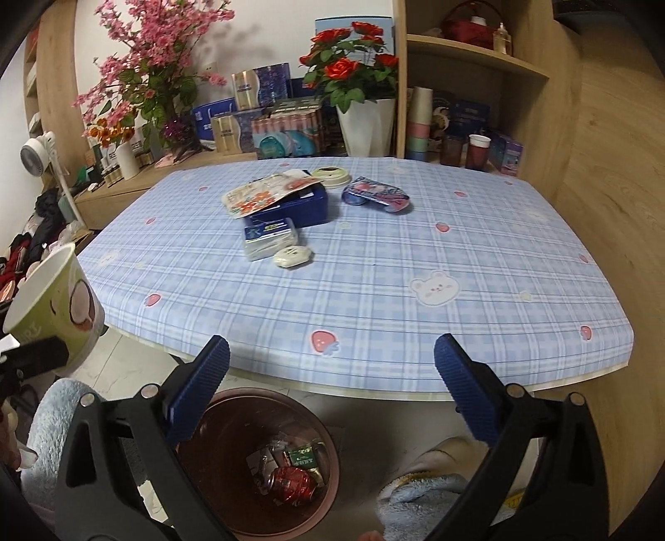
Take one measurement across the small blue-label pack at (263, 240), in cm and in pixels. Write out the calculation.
Real size: about 7.8 cm
Edge pixels: (243, 246), (297, 232)
Apparent size = sqrt((297 - 243)^2 + (246 - 232)^2) = 56 px
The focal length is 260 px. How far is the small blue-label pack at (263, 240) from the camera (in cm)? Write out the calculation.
Depth = focal length * real size / apparent size = 260 * 7.8 / 56 = 36.2 cm
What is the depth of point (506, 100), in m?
0.624
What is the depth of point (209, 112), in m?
0.878
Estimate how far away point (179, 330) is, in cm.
27.3
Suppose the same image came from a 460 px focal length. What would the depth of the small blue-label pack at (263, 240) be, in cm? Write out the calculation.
Depth = focal length * real size / apparent size = 460 * 7.8 / 56 = 64.1 cm
